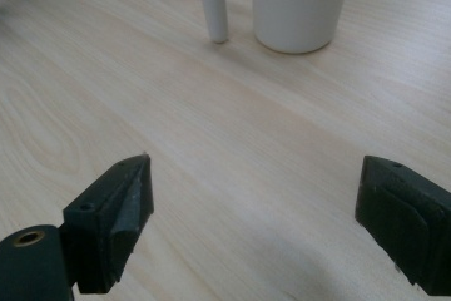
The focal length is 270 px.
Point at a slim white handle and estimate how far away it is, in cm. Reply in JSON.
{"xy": [217, 33], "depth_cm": 23.3}
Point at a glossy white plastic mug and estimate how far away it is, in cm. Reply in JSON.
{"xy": [295, 23], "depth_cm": 20.0}
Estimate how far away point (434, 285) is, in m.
0.07
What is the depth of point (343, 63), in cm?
21.4
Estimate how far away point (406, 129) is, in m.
0.17
